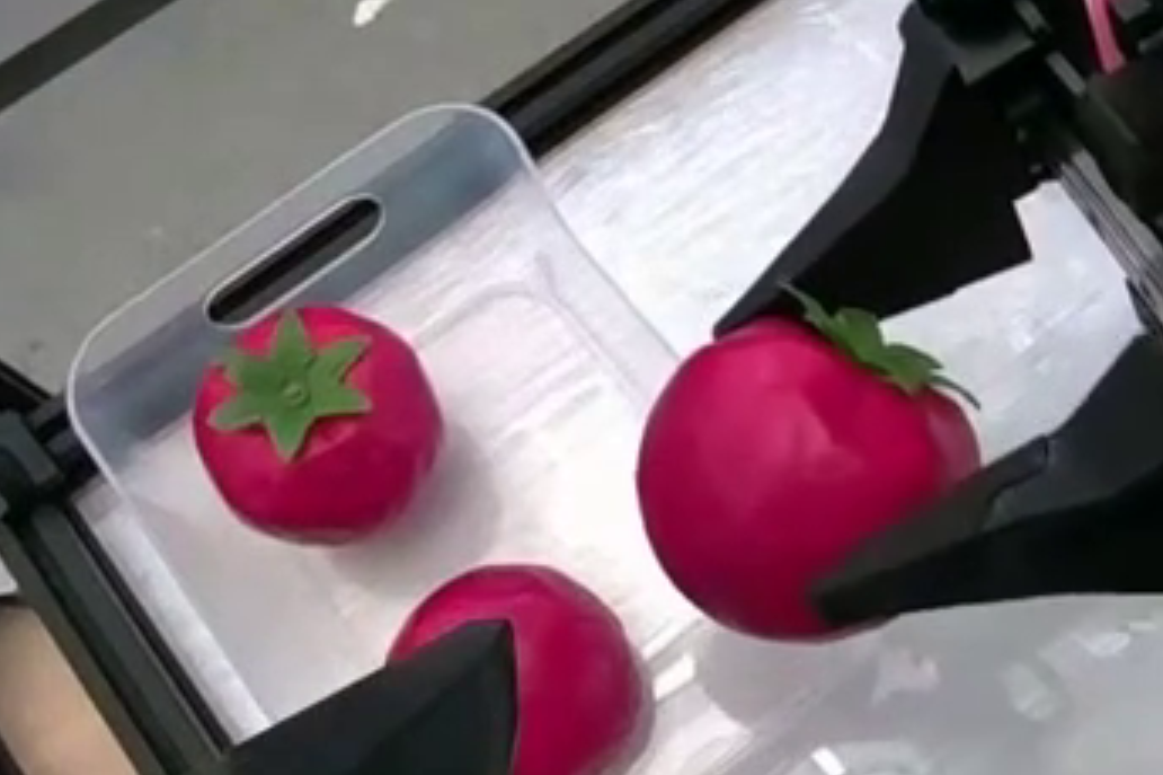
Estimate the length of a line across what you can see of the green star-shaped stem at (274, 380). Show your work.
Actual span ≈ 3.9 cm
Edge pixels: (223, 361), (356, 411)
Apparent span = √((356 - 223)² + (411 - 361)²) = 142 px
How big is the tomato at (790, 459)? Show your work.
Actual span ≈ 6.1 cm
Edge pixels: (678, 588), (892, 344)
Apparent span = √((892 - 678)² + (588 - 344)²) = 325 px
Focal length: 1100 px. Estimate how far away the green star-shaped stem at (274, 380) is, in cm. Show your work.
Distance = focal length × actual span / apparent span = 1100 × 3.9 / 142 = 30.2 cm
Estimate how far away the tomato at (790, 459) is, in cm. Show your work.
Distance = focal length × actual span / apparent span = 1100 × 6.1 / 325 = 20.6 cm
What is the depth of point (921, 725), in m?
0.33
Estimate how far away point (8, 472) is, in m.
0.33
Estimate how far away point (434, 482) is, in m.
0.36
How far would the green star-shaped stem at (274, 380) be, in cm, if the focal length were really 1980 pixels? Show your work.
Distance = focal length × actual span / apparent span = 1980 × 3.9 / 142 = 54.4 cm
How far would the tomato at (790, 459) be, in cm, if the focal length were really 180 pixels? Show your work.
Distance = focal length × actual span / apparent span = 180 × 6.1 / 325 = 3.4 cm
